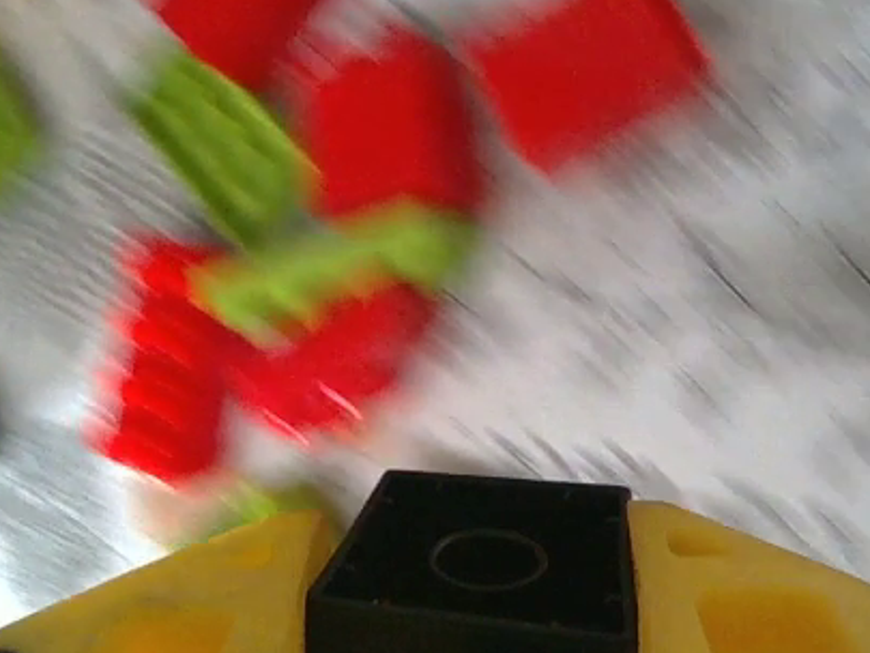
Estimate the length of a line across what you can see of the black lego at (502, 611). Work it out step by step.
Real size ≈ 2.7 cm
Edges: (306, 611), (636, 611)
Size in the image = 636 - 306 = 330 px
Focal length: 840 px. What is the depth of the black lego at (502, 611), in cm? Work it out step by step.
Depth = focal length × real size / size in the image = 840 × 2.7 / 330 = 6.9 cm
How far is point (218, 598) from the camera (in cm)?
7.1
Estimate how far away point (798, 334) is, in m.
0.179
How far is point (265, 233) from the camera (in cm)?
22.4
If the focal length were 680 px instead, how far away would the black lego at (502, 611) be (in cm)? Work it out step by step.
Depth = focal length × real size / size in the image = 680 × 2.7 / 330 = 5.6 cm
